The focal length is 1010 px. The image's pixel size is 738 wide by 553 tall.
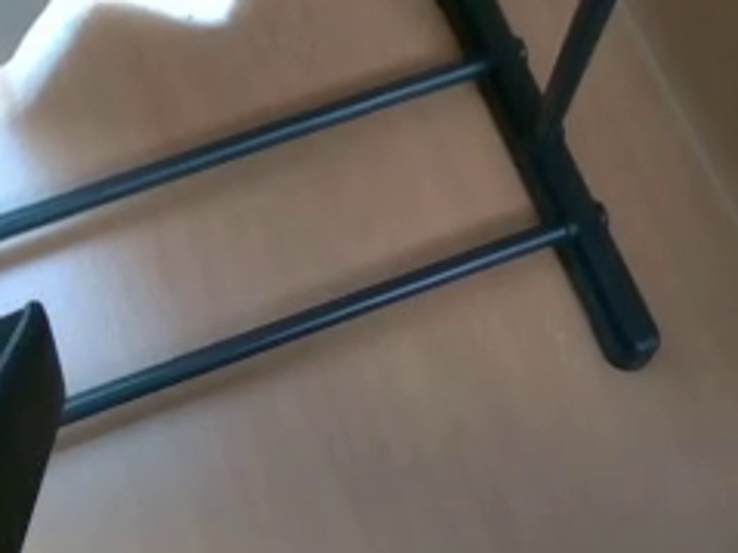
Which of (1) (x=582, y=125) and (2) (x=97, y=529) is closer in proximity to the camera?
(2) (x=97, y=529)

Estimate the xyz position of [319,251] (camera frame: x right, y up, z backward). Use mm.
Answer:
(-41, 19, -842)

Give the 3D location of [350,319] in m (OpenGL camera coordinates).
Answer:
(-0.015, -0.036, -0.815)

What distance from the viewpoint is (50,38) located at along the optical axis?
89.8 cm

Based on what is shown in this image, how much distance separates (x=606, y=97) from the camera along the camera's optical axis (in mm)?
908

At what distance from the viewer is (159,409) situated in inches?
30.98

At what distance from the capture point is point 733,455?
0.79 meters

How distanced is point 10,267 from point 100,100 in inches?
6.50

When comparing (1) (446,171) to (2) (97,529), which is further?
(1) (446,171)

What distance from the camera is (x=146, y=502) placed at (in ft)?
2.49

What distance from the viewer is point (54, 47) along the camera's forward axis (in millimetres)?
895

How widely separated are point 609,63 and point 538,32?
69 mm

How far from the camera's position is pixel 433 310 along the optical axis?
32.62 inches

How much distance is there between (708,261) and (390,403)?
297 mm

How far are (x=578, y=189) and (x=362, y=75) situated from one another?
217mm

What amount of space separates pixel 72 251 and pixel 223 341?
0.15 m

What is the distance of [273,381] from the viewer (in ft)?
2.62

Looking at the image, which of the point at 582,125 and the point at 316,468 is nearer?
the point at 316,468

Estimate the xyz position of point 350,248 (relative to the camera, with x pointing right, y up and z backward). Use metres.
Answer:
(-0.016, 0.022, -0.844)

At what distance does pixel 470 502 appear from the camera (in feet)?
2.53

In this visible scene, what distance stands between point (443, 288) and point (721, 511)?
0.925ft
